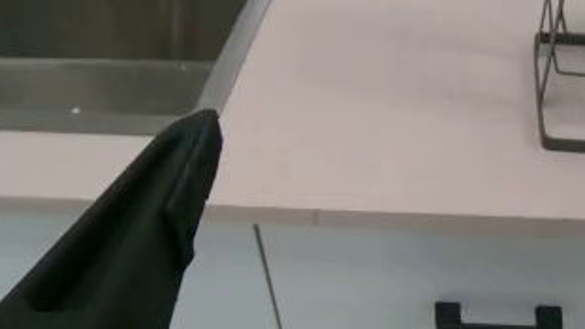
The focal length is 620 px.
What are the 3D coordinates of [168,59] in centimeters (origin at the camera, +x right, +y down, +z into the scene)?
(-16.1, -14.2, 88.1)

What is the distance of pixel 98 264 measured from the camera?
3.81 inches

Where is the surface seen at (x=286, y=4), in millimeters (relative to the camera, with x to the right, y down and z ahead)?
(-3, -159, 626)

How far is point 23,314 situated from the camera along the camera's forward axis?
3.38 inches

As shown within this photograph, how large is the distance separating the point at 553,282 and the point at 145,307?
1.344 feet

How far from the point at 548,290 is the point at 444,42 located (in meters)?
0.24

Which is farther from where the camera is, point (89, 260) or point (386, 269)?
point (386, 269)

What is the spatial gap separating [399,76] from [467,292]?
0.19 m

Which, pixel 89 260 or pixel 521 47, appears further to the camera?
pixel 521 47

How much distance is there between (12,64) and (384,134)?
2.111 ft

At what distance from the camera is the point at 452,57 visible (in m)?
0.52

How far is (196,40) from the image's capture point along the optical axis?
85.2cm

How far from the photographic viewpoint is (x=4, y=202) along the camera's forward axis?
46.3 cm

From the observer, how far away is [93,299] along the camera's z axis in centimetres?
8.8

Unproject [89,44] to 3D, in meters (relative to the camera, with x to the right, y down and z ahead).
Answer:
(-0.264, -0.161, 0.892)

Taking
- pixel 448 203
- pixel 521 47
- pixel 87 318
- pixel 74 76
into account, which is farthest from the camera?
pixel 74 76

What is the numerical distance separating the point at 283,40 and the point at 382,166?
194 mm

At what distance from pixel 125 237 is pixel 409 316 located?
0.43 meters

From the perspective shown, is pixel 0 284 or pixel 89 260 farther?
pixel 0 284

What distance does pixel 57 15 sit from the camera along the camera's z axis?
2.878 ft

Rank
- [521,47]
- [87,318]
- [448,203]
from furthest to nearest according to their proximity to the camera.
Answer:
[521,47]
[448,203]
[87,318]

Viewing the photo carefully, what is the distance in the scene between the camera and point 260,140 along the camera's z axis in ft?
1.54

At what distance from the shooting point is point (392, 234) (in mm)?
426
